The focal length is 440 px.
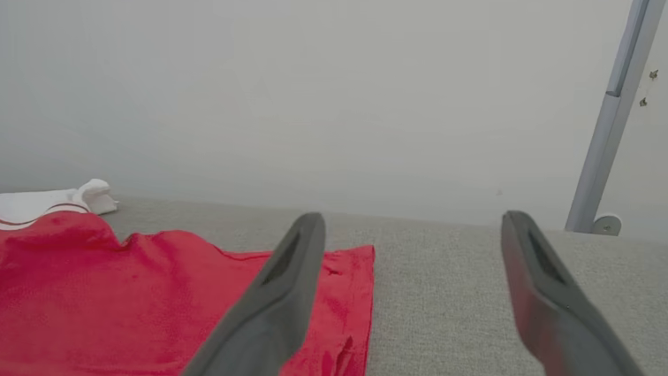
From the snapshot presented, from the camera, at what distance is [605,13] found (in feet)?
1.506

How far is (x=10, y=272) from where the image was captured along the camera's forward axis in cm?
33.8

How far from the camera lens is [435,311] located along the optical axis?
0.321 m

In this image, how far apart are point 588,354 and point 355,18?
0.492 m

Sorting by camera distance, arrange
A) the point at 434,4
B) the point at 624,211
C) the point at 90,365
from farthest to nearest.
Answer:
1. the point at 624,211
2. the point at 434,4
3. the point at 90,365

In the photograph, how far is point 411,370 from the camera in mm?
280

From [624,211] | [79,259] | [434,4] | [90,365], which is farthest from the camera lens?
[624,211]

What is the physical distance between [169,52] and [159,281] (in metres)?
0.328

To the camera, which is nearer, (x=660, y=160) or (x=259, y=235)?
(x=259, y=235)

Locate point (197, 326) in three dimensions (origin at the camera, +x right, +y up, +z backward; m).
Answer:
(-0.084, -0.086, -0.301)

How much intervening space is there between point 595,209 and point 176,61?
1.993 ft

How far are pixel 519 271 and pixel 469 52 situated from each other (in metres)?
0.472

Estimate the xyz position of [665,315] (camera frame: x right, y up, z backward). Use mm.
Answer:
(261, -102, -320)

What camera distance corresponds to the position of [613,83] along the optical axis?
511 millimetres

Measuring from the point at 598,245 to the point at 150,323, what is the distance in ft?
1.268

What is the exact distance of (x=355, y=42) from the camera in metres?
0.520

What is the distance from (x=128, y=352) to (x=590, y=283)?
341mm

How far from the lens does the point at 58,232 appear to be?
0.359m

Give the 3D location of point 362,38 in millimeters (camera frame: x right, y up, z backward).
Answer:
(34, 178, -516)

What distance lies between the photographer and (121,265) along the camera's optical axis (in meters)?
0.358

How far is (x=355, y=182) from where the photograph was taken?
0.615m

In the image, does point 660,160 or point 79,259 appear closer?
point 79,259

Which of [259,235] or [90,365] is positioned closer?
[90,365]
